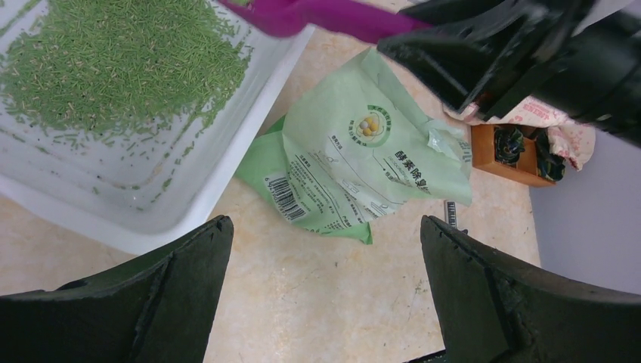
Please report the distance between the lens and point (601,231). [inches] 29.9 inches.
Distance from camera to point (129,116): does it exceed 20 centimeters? Yes.
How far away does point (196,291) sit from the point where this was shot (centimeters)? 10.8 centimeters.
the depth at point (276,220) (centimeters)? 45.7 centimeters.
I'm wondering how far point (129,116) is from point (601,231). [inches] 38.4 inches.
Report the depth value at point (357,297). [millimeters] 504 millimeters.
